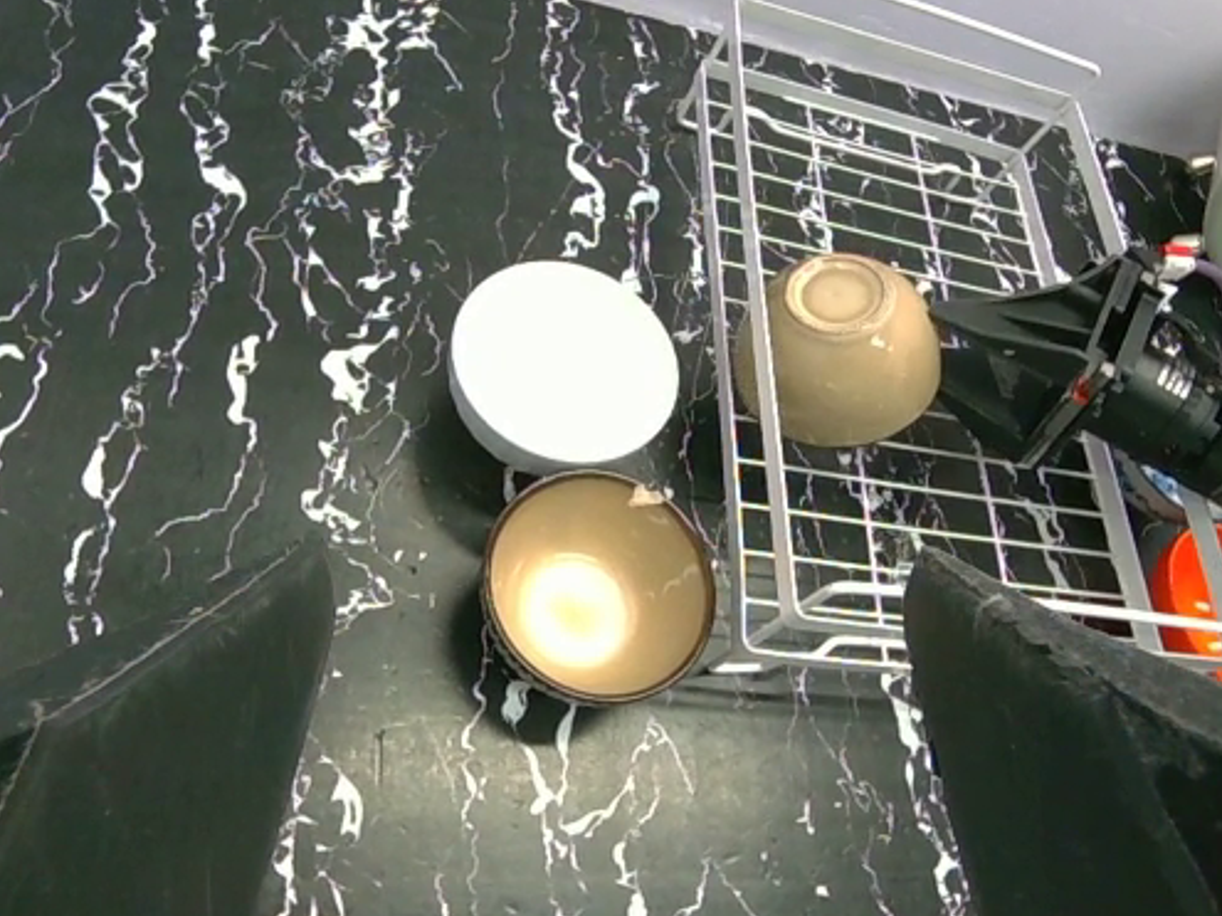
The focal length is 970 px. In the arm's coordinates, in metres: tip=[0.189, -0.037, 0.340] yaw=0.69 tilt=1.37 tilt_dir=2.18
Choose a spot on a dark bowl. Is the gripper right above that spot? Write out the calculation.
Dark bowl: pixel (601, 588)
Going straight down, the gripper lands at: (372, 810)
Error right in the image ≈ 0.099 m
Error up in the image ≈ 0.110 m
Image right, in the arm's axes = (cos(yaw), sin(yaw)) = (cos(0.69), sin(0.69)) = (0.771, 0.637)
Image up, in the arm's axes = (-sin(yaw), cos(yaw)) = (-0.637, 0.771)
Move = error right × image right + error up × image up = 0.099 × (0.771, 0.637) + 0.110 × (-0.637, 0.771) = (0.006, 0.148) m
Target = tip + move = (0.189, -0.037) + (0.006, 0.148) = (0.195, 0.111) m
Length of the move = √(0.006² + 0.148²) = 0.148 m
Lined up (within 0.02 m)? 0.148 ≥ 0.02, so no
